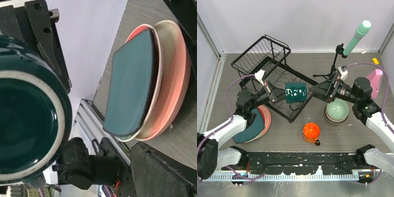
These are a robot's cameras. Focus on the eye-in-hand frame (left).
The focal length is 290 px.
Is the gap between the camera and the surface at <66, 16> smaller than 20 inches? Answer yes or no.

No

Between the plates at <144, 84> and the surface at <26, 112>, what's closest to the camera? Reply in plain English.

Going with the surface at <26, 112>.

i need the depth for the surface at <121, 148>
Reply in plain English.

I'd say 25.6 inches.

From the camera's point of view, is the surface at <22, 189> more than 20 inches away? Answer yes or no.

Yes

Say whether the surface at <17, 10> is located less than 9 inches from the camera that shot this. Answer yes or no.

No

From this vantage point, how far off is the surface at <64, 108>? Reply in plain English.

It's about 6.6 inches away.

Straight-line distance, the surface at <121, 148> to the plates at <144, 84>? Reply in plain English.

The distance is about 8.6 inches.

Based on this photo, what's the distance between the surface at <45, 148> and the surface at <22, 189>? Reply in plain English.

37.7 inches or so.

